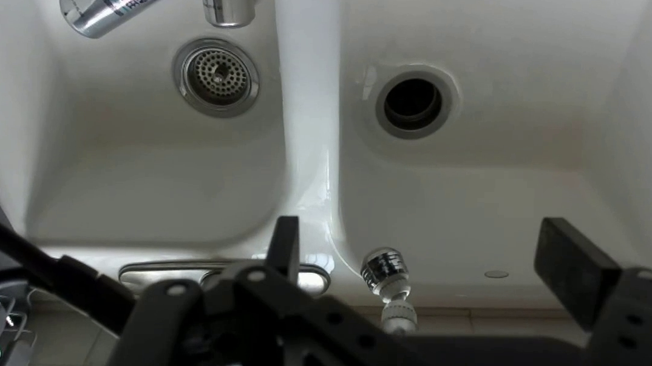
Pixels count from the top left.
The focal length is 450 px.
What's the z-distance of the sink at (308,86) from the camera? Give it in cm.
39.4 cm.
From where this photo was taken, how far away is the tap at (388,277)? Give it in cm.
33.0 cm.
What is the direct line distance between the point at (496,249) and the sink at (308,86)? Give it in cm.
36.0 cm.
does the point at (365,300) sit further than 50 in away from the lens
No.
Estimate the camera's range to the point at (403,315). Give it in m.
0.306 m.
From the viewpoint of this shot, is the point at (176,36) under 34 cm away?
No.
